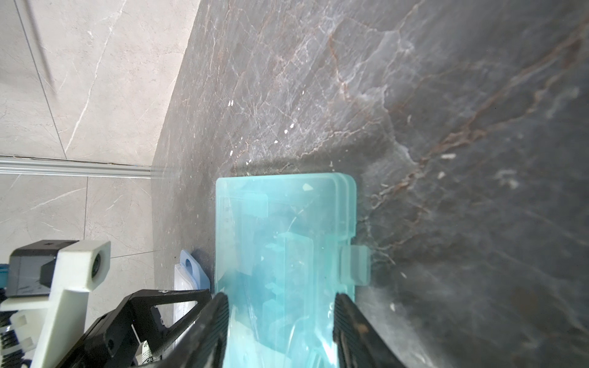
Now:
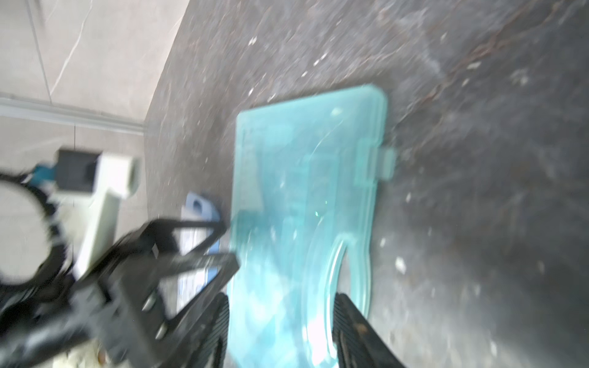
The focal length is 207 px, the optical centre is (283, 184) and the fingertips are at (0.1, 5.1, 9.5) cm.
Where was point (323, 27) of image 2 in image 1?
[289, 96]
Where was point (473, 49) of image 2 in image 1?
[445, 137]
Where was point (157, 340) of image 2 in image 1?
out of view
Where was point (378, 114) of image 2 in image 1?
[347, 204]
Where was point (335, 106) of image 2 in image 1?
[305, 182]
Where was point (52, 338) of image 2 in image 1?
out of view
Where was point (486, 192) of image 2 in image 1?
[488, 324]
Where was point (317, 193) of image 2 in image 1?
[295, 277]
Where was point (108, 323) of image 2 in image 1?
out of view
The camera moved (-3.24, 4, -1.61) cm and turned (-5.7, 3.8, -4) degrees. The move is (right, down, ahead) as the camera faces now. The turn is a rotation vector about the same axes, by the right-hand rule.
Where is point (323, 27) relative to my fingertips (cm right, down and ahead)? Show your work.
Match in image 1: (289, 96)
Lens distortion: small, but non-square pixels can throw off triangulation
Depth: about 16.5 cm
Right of the camera: about 3.2 cm
Down from the camera: about -11.7 cm
Offset = (right, down, depth) - fingertips = (3.2, -11.7, 16.5) - (0.1, 5.1, 9.5) = (3.1, -16.8, 7.0) cm
Is that point where the fingertips would close? no
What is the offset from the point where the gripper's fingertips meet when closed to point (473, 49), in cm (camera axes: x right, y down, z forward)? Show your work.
Match in image 1: (445, 137)
Lens distortion: small
Corrected for the turn = (445, 137) rotated by (5.7, -3.8, 4) degrees = (431, 128)
Parallax in y = 128 - 49 = 79 px
Pixels from centre = 128 - 184 = -56 px
Depth = (focal length * move down - pixels from centre * move ahead) / parallax = (207 * 4 - (-56) * (-1.61)) / 79 = (828 - 90.16) / 79 = 737.84 / 79 = 9.3 cm
Right of the camera: about 8.6 cm
Down from the camera: about -5.7 cm
Offset = (right, down, depth) - fingertips = (8.6, -5.7, 9.3) - (0.1, 5.1, 9.5) = (8.5, -10.8, -0.2) cm
Is that point where the fingertips would close? no
